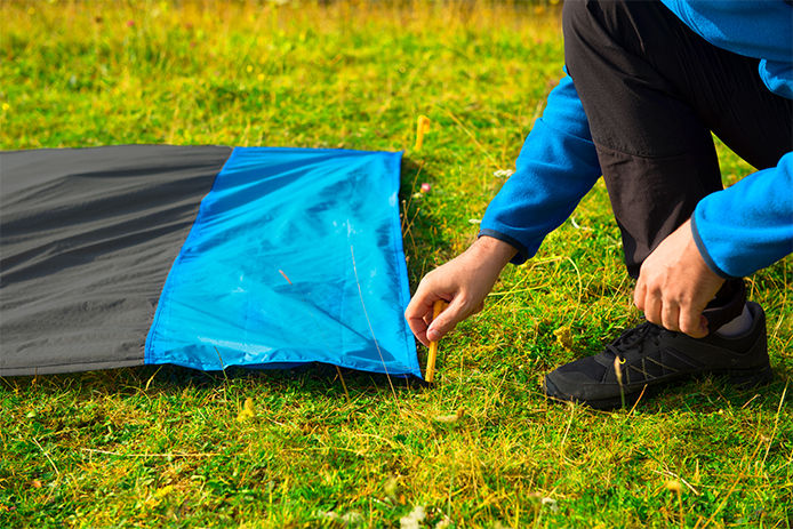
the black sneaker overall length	28 cm.
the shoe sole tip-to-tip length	28 cm.
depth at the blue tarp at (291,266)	159 cm.
